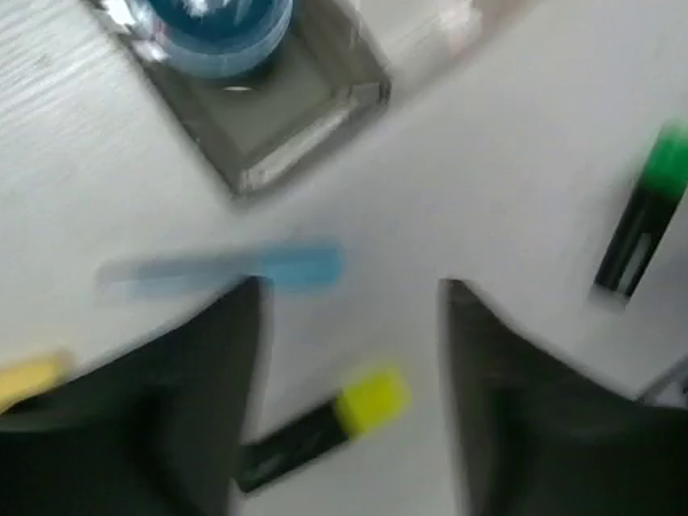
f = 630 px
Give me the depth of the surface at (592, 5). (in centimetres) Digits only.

33.1

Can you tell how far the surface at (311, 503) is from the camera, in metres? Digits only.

0.366

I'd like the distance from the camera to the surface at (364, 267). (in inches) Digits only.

13.4

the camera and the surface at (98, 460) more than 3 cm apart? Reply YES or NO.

YES

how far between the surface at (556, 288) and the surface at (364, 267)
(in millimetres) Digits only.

117

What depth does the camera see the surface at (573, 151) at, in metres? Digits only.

0.348

